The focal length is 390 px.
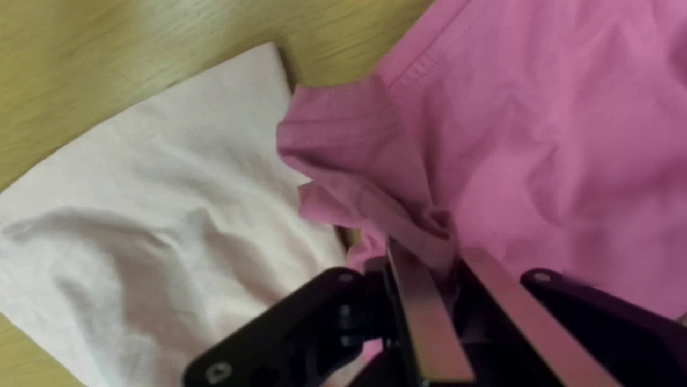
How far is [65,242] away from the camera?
9.89 inches

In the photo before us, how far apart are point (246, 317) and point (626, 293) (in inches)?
8.45

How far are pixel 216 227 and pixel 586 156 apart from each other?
19.9 centimetres

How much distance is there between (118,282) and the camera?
0.849 feet

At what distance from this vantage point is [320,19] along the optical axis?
0.195 metres

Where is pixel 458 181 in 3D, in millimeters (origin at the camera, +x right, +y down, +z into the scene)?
(55, -7, 190)

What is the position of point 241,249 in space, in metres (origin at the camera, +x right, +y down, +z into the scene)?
(-0.062, 0.032, 0.236)

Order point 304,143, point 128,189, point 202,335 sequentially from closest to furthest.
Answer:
point 304,143 < point 128,189 < point 202,335

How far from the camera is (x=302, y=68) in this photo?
203mm

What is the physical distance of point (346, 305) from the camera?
0.109 meters

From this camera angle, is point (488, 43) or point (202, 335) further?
point (202, 335)

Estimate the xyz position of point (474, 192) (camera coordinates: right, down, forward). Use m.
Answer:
(0.062, -0.002, 0.190)

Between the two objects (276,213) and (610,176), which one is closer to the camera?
(610,176)

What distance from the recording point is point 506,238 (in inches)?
7.69

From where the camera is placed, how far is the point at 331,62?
0.200 m

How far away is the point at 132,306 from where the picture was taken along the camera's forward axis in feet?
0.865

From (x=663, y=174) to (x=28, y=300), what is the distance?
38.1cm

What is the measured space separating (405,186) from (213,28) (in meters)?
0.136

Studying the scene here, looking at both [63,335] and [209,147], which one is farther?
[63,335]

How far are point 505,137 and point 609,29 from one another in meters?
0.060

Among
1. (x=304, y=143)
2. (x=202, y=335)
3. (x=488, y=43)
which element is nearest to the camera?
(x=304, y=143)

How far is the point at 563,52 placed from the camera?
0.570 feet

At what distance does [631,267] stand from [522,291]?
14.1 centimetres
